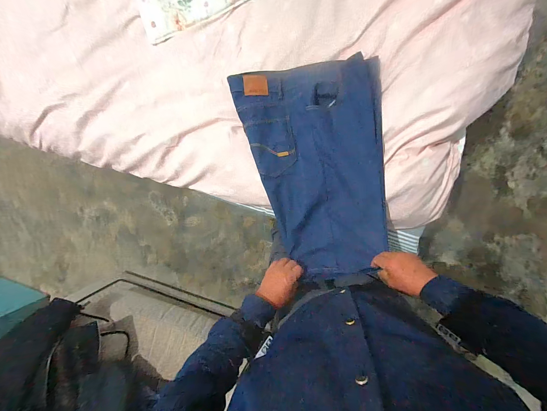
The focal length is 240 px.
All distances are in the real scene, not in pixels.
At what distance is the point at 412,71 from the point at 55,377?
1.499 metres

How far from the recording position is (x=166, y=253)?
145.0 cm

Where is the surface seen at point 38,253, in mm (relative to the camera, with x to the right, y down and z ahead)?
(-1645, 333, 1688)

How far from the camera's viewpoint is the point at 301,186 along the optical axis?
66.9cm

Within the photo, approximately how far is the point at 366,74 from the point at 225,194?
49.8cm

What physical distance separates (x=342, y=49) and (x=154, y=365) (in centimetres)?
138.7

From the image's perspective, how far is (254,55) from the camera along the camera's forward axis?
0.714 meters

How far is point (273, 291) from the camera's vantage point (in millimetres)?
565

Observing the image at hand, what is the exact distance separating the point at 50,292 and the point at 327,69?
219.5cm

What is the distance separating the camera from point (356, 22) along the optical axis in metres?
0.664

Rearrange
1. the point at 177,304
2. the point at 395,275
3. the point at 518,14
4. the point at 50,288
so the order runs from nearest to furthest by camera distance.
1. the point at 395,275
2. the point at 518,14
3. the point at 177,304
4. the point at 50,288

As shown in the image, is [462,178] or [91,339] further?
[462,178]

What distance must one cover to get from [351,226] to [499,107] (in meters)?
1.195

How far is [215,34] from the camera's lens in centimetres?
72.5

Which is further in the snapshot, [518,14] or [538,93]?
[538,93]

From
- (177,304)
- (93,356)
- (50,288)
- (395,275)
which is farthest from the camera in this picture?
(50,288)

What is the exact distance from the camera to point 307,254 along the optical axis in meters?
0.661

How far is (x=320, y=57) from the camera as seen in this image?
692 mm

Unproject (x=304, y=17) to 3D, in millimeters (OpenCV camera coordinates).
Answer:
(89, -535, 686)

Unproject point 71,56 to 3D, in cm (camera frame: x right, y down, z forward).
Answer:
(-64.2, -47.2, 76.4)

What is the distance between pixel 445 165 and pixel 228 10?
775mm

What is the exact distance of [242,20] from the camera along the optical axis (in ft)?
2.330

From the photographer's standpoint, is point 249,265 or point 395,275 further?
point 249,265
